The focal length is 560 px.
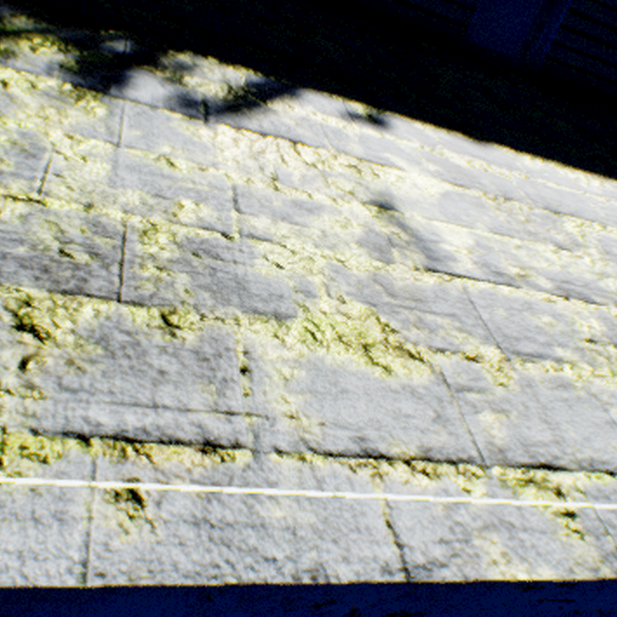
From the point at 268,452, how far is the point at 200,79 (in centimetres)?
195

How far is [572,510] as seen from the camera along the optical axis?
1.41 m

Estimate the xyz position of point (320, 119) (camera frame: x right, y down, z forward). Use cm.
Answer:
(5, -95, 269)

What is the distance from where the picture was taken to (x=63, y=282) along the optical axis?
1.28m

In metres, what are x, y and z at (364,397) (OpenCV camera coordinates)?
(0.13, 0.21, 1.40)

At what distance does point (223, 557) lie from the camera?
3.24ft

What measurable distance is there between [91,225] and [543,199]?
246 cm

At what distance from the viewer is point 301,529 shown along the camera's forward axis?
3.56 ft

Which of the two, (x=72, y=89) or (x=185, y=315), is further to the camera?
(x=72, y=89)

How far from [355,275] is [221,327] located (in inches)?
22.3

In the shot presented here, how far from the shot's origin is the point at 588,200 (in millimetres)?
3323

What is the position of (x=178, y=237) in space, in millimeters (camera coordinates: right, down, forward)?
(-380, -211, 1569)

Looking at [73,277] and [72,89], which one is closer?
[73,277]

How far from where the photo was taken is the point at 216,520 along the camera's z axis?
1.03 metres

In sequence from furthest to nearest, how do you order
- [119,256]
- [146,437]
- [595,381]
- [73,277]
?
1. [595,381]
2. [119,256]
3. [73,277]
4. [146,437]

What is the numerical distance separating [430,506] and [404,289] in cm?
77

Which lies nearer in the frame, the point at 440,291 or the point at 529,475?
the point at 529,475

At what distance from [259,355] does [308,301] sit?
29 centimetres

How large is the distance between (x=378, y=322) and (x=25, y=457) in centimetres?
100

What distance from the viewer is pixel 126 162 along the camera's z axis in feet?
5.72

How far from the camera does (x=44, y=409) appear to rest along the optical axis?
1.04m

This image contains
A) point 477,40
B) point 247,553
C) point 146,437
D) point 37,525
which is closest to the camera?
point 37,525

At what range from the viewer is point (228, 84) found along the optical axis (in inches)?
101
